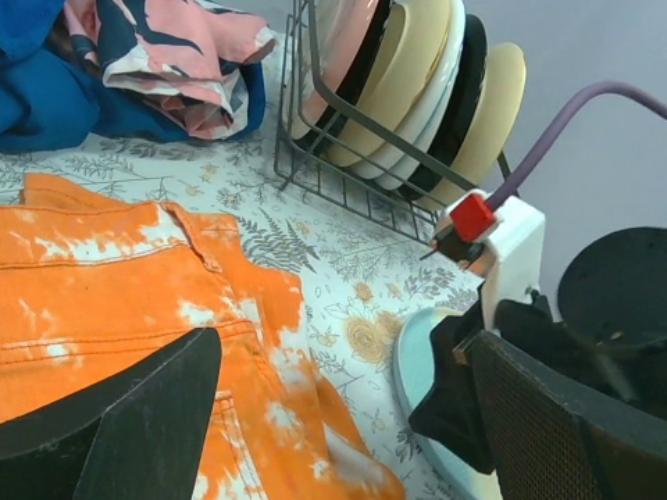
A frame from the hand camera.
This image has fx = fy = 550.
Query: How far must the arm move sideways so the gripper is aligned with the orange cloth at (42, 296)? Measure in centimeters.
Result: left: 14.9cm
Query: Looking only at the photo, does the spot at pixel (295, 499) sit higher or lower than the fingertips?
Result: lower
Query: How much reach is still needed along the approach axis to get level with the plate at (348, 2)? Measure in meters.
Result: 0.380m
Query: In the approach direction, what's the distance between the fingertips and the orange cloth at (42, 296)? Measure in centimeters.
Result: 8.0cm
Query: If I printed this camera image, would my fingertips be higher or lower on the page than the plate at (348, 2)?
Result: lower
